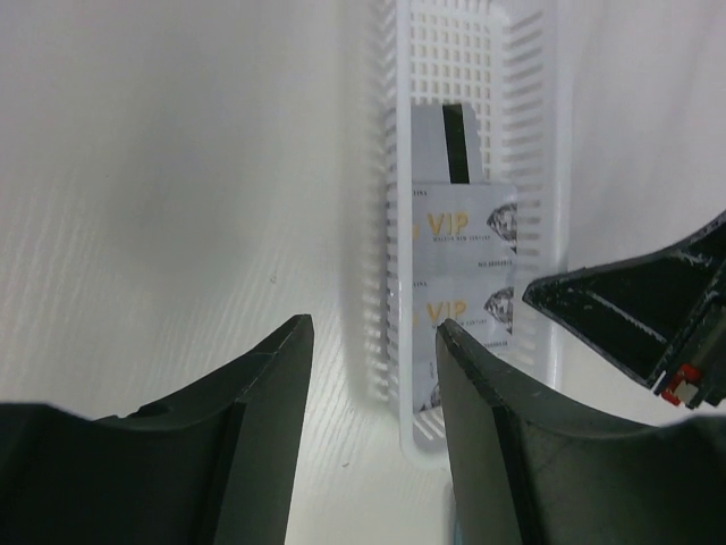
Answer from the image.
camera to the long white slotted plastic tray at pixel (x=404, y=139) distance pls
Estimated at 206 millimeters.
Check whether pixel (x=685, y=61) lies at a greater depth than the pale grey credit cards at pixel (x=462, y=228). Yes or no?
yes
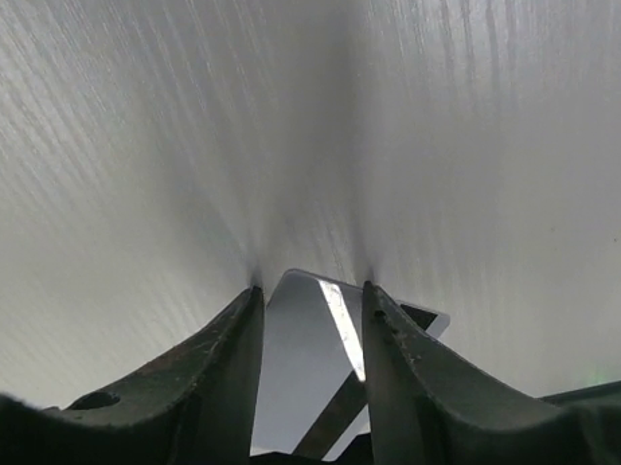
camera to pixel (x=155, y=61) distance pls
Estimated at 109 millimeters.
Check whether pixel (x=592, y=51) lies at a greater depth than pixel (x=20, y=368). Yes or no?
no
